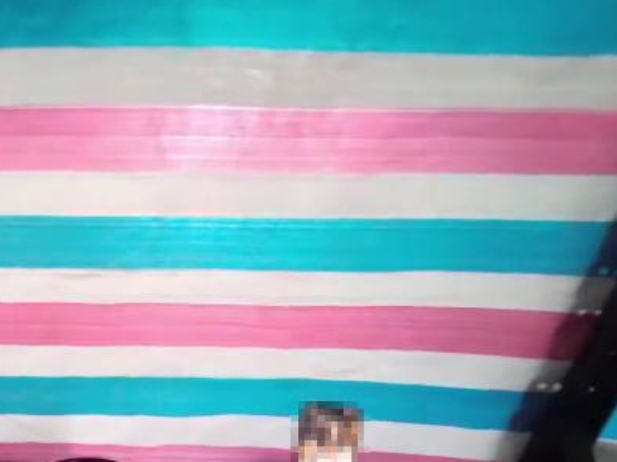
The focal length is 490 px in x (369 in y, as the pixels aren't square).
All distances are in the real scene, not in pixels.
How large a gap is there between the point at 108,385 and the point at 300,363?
0.785ft

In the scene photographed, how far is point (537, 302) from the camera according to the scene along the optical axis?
71.7cm

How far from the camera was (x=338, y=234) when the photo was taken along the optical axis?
0.623 metres

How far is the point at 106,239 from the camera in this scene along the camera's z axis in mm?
520

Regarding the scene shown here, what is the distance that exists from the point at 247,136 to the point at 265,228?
122mm

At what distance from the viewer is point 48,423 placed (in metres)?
0.510

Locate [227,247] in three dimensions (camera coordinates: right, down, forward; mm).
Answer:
(-78, 17, 577)

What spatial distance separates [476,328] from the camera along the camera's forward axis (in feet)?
2.318

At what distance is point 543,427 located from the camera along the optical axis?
0.736m

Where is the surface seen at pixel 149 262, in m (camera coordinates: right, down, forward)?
(-0.157, 0.033, 0.545)

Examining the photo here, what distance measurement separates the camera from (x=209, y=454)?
583 mm

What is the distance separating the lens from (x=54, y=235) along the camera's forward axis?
49.6 cm

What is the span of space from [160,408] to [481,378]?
387 millimetres

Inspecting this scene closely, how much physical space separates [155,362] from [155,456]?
0.171m

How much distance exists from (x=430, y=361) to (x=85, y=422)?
0.431 m

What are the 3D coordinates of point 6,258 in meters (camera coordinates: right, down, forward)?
(-0.304, 0.017, 0.480)

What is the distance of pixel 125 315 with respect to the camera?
545 millimetres
